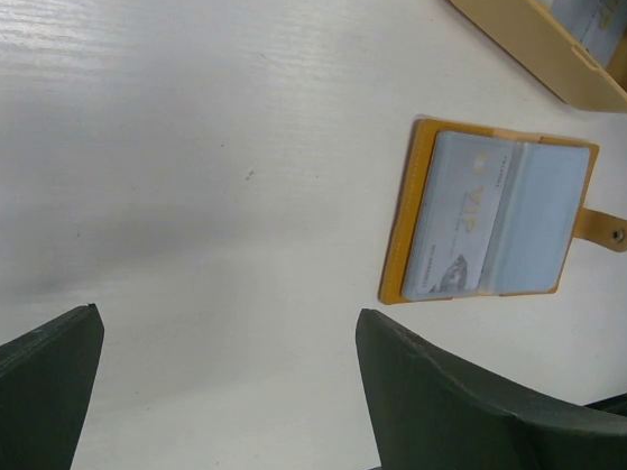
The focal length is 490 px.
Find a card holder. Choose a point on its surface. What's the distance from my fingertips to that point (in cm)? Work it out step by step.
Where the fingertips would meet: pixel (230, 316), depth ≈ 14.9 cm
Card holder: pixel (491, 220), depth ≈ 28.5 cm
Forward = object depth − fingertip depth = 28.5 − 14.9 = 13.6 cm
Right of the fingertips ≈ 15.0 cm
Down from the fingertips ≈ -4.1 cm
Distance = √(forward² + right² + down²) = √(13.6² + 15.0² + (-4.1)²) = 20.7 cm
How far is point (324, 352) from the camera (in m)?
0.273
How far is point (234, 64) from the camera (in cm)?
20.2
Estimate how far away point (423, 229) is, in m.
0.264
